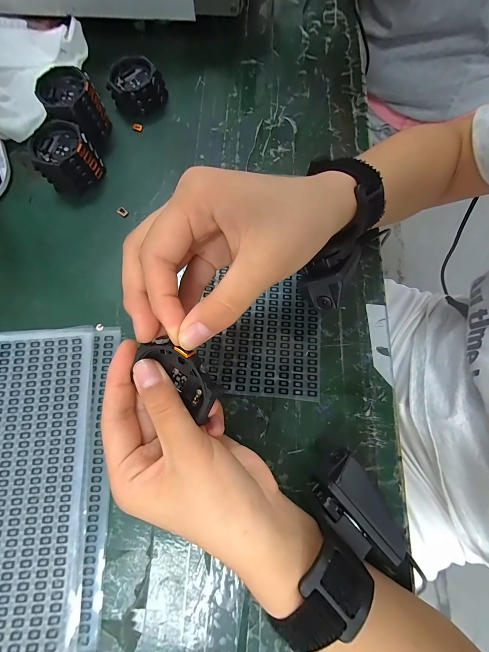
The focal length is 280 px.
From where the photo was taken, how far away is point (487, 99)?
42.2cm

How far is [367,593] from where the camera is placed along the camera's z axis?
0.478 feet

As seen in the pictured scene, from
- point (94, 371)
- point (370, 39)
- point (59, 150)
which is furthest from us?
point (370, 39)

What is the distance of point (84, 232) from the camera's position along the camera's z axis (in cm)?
27.6

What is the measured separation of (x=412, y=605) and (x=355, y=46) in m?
0.55

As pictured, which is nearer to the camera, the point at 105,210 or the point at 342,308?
the point at 342,308

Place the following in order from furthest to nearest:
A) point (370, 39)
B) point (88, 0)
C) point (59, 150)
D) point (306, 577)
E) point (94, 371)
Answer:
point (370, 39), point (88, 0), point (59, 150), point (94, 371), point (306, 577)

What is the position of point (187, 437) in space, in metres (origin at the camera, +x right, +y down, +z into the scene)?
(-0.029, 0.057, 0.143)

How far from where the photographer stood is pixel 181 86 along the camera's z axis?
1.099 feet

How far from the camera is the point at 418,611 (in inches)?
6.67

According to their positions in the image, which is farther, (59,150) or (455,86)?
(455,86)

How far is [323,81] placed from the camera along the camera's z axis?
332 millimetres

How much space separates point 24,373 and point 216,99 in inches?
13.78

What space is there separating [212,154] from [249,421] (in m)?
0.28

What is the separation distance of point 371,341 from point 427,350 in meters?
0.20

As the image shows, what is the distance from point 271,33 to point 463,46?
246mm

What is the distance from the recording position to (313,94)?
32.6 cm

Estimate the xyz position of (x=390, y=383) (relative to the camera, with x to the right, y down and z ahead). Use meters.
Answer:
(0.125, 0.049, 0.238)

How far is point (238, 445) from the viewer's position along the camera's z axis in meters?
0.19

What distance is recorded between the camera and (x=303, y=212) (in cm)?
14.4

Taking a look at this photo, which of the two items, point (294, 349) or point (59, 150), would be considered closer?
point (294, 349)

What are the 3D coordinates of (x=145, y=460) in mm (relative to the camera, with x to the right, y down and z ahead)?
(-56, 76, 156)

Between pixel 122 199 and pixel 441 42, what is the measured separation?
0.45m
